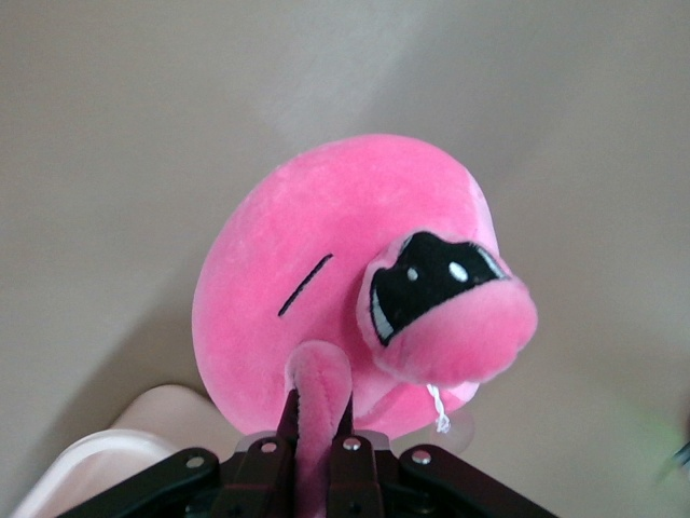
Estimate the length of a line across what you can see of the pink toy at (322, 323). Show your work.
True size ≈ 16.4 cm
Edge pixels: (218, 405), (483, 198)
Size in the image = √((483 - 218)² + (405 - 198)²) = 336 px
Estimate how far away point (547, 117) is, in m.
0.452
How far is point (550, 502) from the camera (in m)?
0.573
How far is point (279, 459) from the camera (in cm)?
11.2
